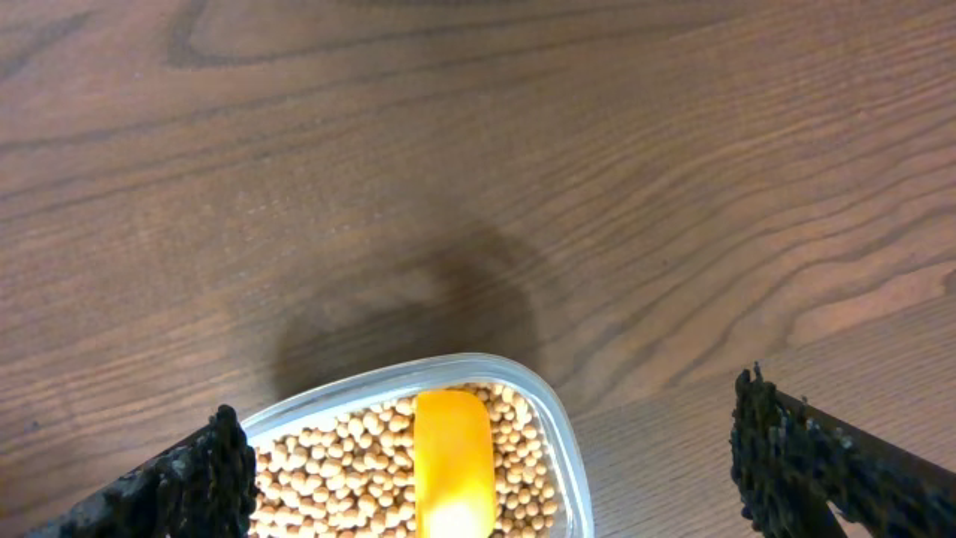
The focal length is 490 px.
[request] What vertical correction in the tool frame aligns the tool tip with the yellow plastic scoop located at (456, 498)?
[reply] 8.4 centimeters down
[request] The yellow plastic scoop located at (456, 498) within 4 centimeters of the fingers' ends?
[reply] No
